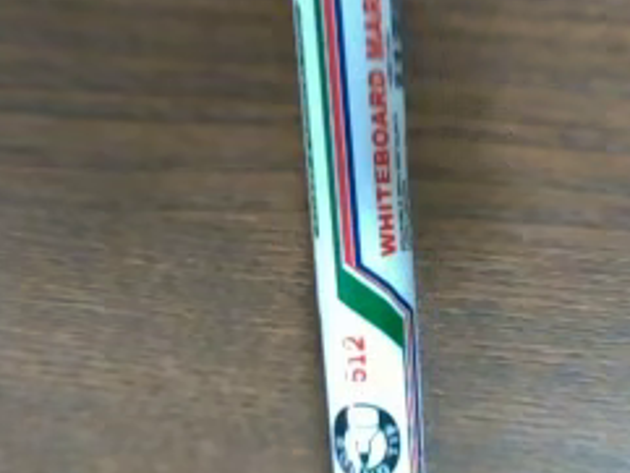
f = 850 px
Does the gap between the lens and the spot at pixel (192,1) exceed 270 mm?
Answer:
nope
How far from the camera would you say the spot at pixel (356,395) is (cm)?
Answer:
12.8 cm
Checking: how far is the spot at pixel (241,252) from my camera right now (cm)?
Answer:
14.5 cm
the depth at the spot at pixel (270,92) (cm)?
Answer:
14.1 cm
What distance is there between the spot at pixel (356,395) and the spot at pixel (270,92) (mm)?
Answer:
51 mm
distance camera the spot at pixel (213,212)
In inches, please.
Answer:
5.7 in
